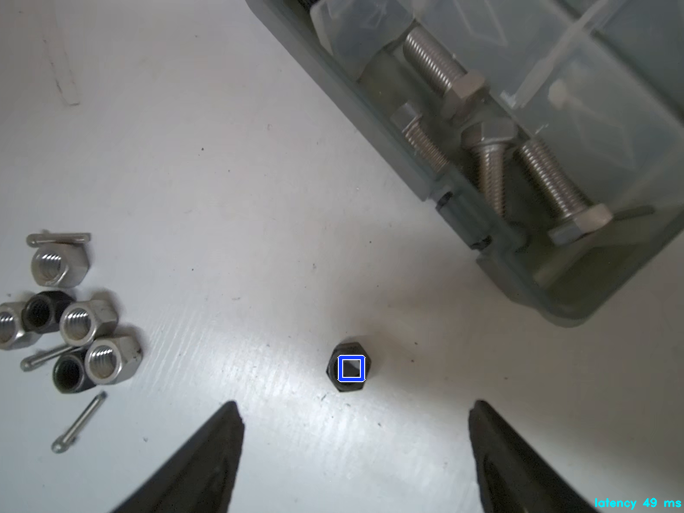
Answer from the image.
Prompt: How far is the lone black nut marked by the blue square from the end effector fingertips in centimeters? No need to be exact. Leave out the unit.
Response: 6

